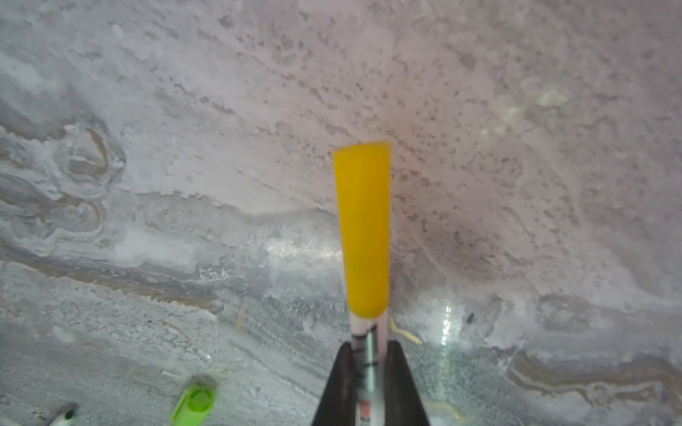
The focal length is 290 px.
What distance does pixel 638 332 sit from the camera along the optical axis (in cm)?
8.9

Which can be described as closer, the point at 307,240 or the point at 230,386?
the point at 307,240

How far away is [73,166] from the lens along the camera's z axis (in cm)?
10.9

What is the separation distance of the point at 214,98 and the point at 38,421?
0.233 metres

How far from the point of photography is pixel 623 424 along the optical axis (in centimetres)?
10.7

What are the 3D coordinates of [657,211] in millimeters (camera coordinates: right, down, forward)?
(87, 0, 72)

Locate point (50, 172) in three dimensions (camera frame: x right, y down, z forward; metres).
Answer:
(-0.101, -0.014, 0.113)

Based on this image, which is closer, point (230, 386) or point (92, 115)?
point (92, 115)

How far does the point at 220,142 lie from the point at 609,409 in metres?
0.165

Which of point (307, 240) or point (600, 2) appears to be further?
point (307, 240)

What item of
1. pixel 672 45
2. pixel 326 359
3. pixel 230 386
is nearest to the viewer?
pixel 672 45

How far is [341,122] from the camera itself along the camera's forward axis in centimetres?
8.1

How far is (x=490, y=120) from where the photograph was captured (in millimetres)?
72

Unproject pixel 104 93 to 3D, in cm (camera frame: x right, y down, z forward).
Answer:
(-7.1, -3.4, 9.4)

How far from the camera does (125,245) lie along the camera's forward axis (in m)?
0.121

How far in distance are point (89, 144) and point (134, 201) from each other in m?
0.021

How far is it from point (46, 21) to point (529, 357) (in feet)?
0.595

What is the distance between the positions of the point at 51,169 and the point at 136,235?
0.034 metres

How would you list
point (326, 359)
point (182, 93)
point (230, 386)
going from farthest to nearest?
point (230, 386)
point (326, 359)
point (182, 93)

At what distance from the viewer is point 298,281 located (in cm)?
11.0

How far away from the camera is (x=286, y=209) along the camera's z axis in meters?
0.098

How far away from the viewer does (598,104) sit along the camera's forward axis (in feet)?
0.211

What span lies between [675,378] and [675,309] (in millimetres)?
30
